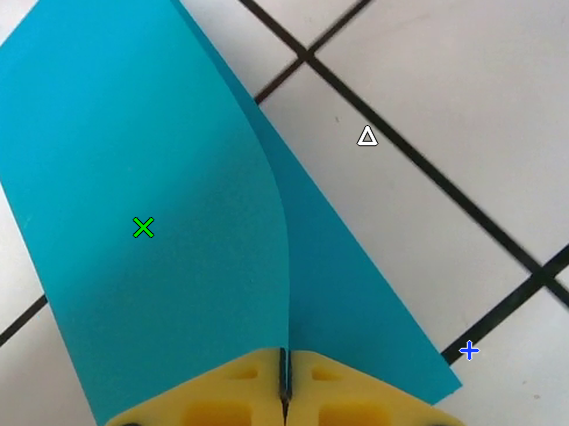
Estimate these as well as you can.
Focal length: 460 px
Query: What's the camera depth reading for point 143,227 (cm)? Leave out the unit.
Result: 15.4
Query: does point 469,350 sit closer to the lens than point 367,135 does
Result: yes
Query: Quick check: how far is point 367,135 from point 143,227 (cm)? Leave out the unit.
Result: 7.9
